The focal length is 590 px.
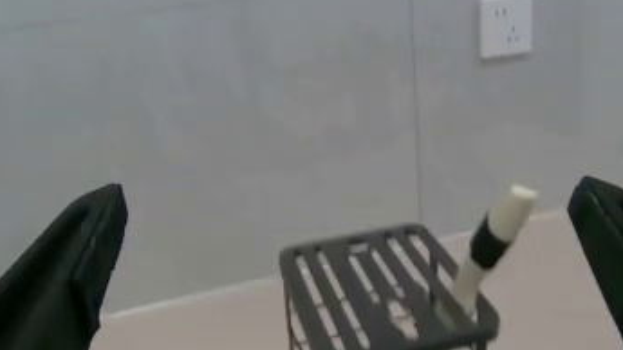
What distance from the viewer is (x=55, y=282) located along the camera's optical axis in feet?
0.316

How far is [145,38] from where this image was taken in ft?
2.396

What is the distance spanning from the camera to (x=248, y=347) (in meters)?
0.684

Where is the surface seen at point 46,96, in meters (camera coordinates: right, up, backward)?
(-0.313, 0.091, -0.708)

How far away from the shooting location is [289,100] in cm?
80.7

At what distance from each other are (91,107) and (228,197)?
0.208m

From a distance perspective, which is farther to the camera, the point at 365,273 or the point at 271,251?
the point at 271,251

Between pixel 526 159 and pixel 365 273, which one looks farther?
pixel 526 159

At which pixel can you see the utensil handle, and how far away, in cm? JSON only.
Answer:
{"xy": [493, 242], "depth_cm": 32.3}

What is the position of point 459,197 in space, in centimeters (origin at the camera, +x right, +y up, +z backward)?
(23.4, -3.8, -93.7)

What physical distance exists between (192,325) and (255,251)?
5.91 inches

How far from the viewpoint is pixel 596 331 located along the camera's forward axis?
0.657 m

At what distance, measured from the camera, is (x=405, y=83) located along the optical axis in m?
0.858

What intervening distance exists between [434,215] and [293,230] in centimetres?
23.0

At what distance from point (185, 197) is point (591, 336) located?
52.7 centimetres

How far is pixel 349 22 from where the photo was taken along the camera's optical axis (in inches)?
31.89

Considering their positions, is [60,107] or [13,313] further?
[60,107]

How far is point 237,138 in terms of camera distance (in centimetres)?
79.6
